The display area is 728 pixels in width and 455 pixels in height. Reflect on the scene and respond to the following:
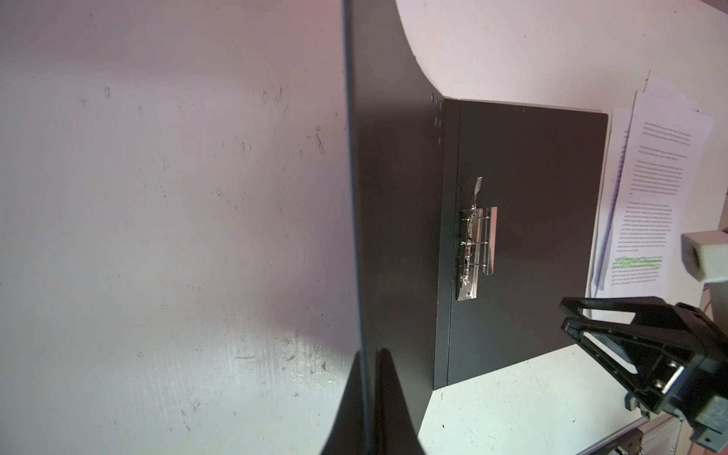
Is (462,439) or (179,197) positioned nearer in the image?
(179,197)

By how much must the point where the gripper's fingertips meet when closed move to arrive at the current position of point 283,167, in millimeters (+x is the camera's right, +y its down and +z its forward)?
(-67, -94, 113)

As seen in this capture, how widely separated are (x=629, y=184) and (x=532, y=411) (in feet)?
1.154

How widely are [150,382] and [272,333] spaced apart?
93 mm

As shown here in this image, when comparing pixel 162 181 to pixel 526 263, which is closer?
pixel 162 181

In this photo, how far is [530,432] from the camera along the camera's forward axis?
396 millimetres

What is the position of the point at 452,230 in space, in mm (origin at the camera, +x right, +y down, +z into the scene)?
(93, 7, 273)

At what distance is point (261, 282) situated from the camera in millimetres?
216

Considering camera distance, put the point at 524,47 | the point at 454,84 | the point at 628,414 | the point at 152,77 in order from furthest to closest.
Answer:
the point at 628,414 > the point at 524,47 > the point at 454,84 > the point at 152,77

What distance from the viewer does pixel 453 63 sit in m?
0.242

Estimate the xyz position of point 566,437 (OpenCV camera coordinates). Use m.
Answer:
(0.344, 0.343, 0.436)

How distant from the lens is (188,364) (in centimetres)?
20.6

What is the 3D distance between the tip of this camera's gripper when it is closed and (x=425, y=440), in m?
0.309

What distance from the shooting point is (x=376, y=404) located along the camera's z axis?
0.071 m

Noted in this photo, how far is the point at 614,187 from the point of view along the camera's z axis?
0.369 meters

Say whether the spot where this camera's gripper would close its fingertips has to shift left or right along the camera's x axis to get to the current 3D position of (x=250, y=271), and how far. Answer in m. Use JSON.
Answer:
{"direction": "left", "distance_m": 0.095}

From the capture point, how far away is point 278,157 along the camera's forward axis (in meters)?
0.205

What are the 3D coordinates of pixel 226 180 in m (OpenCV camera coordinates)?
(-0.107, -0.031, 0.195)

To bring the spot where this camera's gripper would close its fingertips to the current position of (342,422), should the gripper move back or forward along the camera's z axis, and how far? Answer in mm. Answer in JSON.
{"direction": "back", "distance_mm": 31}

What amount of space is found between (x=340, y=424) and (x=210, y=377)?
20.9cm

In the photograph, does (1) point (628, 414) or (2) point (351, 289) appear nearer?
(2) point (351, 289)

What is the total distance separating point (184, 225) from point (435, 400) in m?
0.322

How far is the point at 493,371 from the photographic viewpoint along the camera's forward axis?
34.0 centimetres

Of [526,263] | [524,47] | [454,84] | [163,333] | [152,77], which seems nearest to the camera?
[152,77]

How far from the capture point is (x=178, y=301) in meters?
0.197

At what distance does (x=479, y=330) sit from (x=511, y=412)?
16.2cm

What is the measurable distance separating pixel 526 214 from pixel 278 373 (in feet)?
1.046
